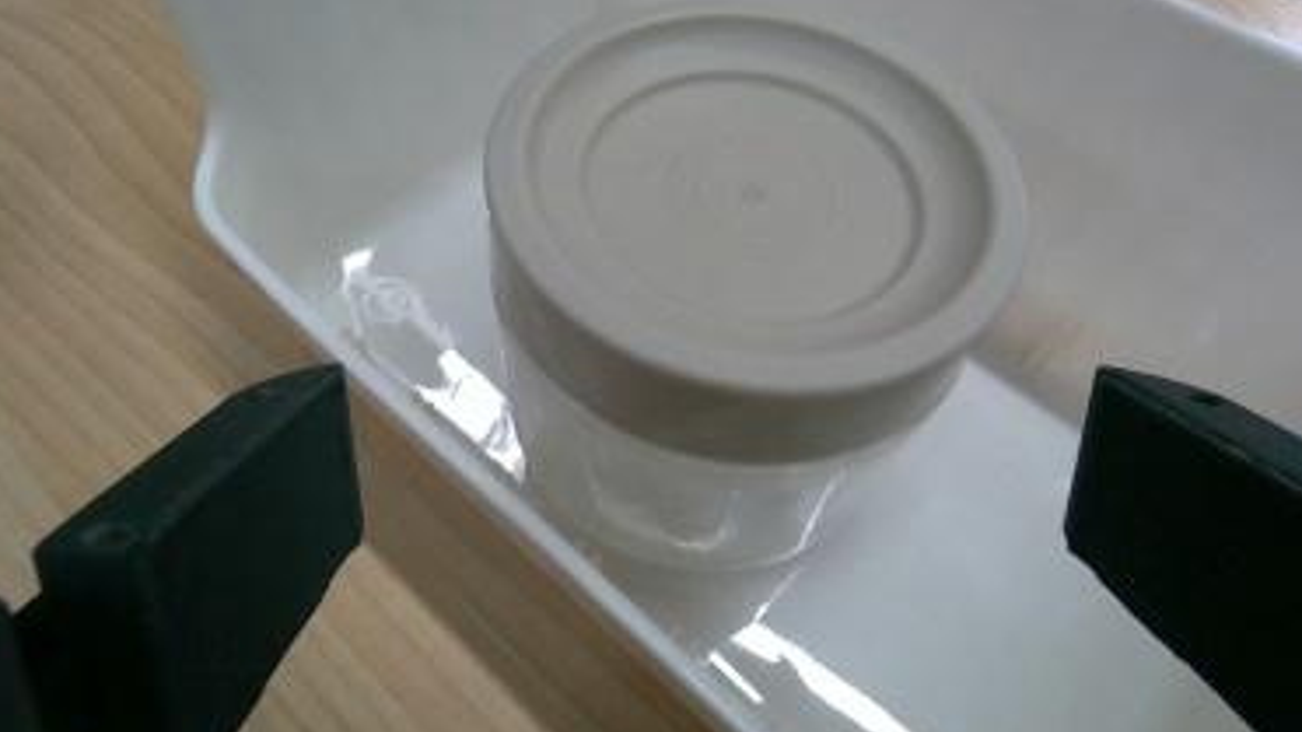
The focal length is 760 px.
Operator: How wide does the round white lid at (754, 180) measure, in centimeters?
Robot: It's about 7.2 centimeters across.
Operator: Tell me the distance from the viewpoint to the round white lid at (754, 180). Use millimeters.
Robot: About 115 millimeters from the camera.
